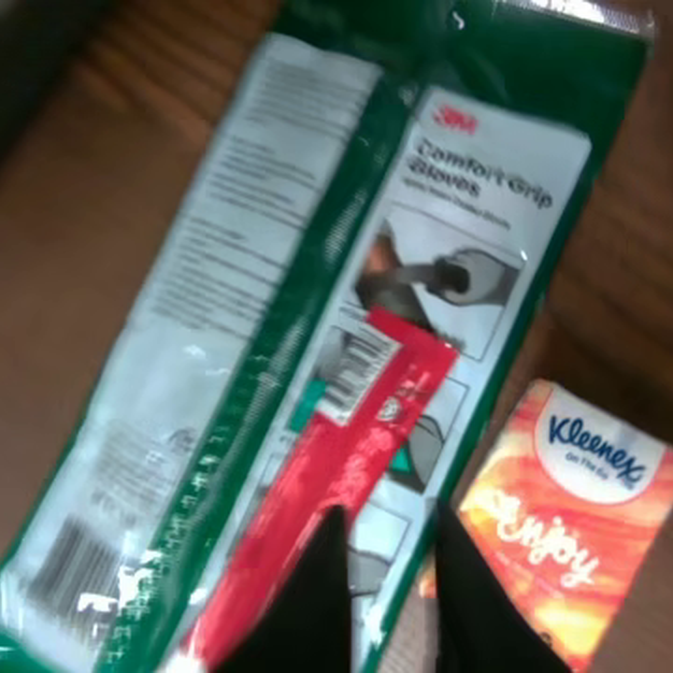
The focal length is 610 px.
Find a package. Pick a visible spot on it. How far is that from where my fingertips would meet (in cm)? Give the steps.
Where the fingertips would meet: at (378, 556), depth ≈ 9.5 cm
Package: at (578, 485), depth ≈ 17.3 cm
Ahead = object depth − fingertip depth = 17.3 − 9.5 = 7.8 cm
Right of the fingertips ≈ 5.7 cm
Down from the fingertips ≈ 0.8 cm
Total distance = √(ahead² + right² + down²) = √(7.8² + 5.7² + 0.8²) = 9.7 cm
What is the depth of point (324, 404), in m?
0.197
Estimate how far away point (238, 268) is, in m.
0.219
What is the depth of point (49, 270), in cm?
24.4
